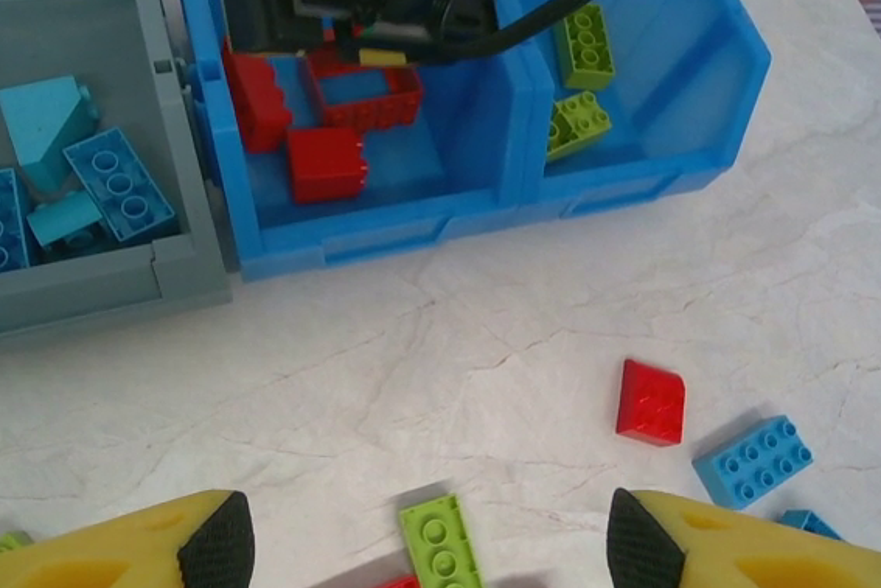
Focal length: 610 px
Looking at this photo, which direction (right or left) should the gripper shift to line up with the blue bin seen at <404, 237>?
Left.
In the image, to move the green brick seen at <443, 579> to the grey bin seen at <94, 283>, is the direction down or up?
Up.
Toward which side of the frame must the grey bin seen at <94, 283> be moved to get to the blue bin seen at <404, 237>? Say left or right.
Right.
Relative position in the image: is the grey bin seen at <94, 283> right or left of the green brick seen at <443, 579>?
Left.
